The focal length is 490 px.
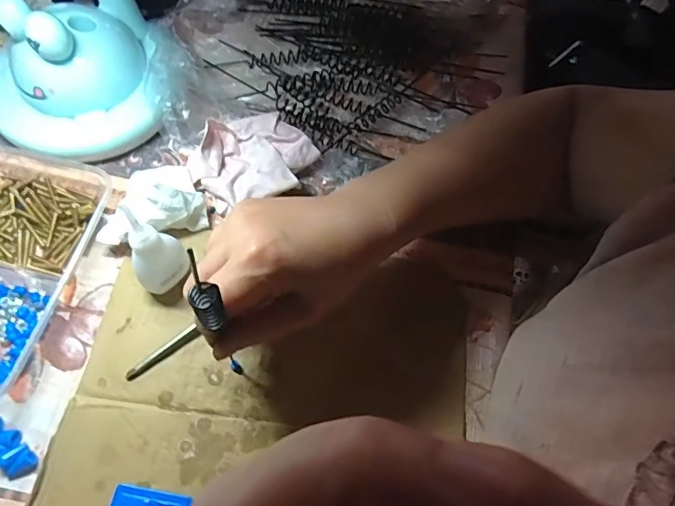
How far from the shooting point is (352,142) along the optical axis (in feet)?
1.316

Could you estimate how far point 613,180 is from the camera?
1.087ft

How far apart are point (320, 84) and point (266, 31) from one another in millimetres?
82

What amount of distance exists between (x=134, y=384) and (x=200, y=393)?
42 millimetres

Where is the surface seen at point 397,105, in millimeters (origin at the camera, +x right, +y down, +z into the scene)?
(51, -127, 420)

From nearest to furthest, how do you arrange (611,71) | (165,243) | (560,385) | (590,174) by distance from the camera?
(560,385) < (165,243) < (590,174) < (611,71)

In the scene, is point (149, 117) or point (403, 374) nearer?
point (403, 374)

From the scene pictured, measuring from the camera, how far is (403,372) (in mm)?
332

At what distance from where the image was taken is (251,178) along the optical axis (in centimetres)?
36.2

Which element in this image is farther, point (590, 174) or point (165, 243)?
point (590, 174)

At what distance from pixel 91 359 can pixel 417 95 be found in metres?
0.327

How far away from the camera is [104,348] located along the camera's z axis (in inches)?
12.71

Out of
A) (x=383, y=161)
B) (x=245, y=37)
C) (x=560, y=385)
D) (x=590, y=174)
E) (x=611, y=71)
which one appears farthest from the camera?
(x=611, y=71)

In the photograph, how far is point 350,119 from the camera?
41.3cm

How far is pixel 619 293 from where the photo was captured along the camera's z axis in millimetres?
256

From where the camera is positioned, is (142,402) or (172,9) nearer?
(142,402)

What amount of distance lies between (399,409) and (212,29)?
1.223 ft

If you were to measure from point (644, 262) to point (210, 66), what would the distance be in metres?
0.360

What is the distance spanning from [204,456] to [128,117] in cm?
24.5

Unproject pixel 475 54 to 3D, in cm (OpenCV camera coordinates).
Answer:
(12.8, -18.4, 45.2)

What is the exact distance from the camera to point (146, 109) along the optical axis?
14.34 inches

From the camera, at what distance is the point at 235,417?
1.011 ft

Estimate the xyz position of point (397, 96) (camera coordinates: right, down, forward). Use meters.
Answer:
(0.052, -0.135, 0.423)
